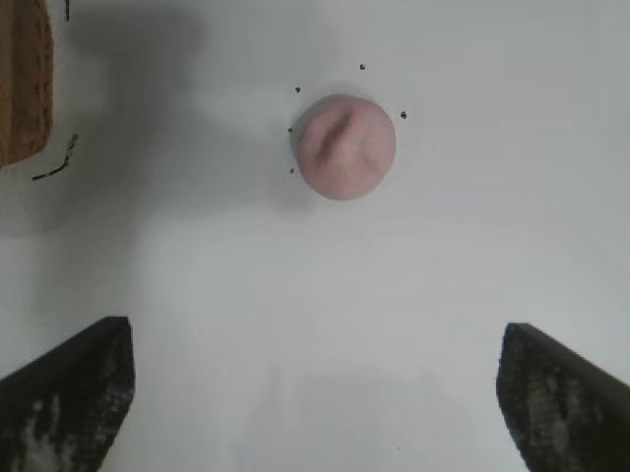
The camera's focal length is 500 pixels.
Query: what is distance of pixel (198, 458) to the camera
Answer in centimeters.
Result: 30.1cm
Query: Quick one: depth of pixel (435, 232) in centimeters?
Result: 27.8cm
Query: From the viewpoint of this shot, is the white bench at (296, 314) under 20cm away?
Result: No
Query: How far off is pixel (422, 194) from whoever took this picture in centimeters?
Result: 27.7cm
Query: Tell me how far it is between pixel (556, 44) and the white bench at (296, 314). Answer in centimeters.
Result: 20.1cm
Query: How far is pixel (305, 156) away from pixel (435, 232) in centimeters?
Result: 8.2cm
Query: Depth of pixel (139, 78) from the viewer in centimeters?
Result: 28.9cm
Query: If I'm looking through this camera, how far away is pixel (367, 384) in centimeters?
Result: 28.8cm
